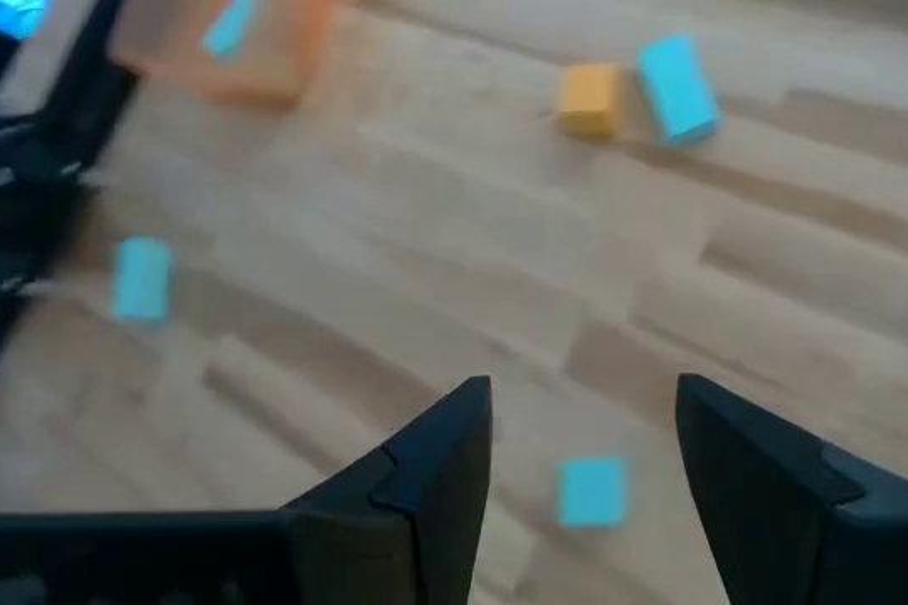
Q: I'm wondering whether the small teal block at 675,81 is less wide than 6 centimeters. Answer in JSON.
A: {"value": true}
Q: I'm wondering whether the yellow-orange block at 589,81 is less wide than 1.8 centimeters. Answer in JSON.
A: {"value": false}
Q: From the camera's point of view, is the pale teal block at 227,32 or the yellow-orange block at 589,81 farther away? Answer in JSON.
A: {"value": "pale teal block"}
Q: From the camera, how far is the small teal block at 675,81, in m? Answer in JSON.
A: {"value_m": 0.317}
